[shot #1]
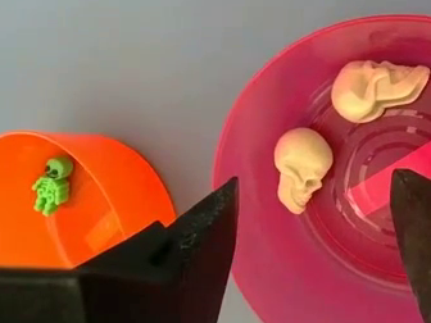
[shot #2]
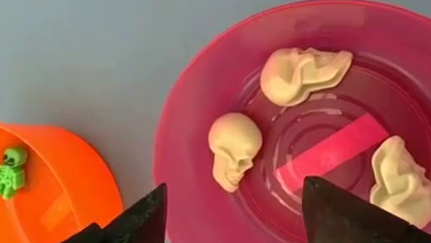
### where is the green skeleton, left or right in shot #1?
Left.

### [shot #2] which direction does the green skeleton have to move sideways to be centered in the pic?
Right.

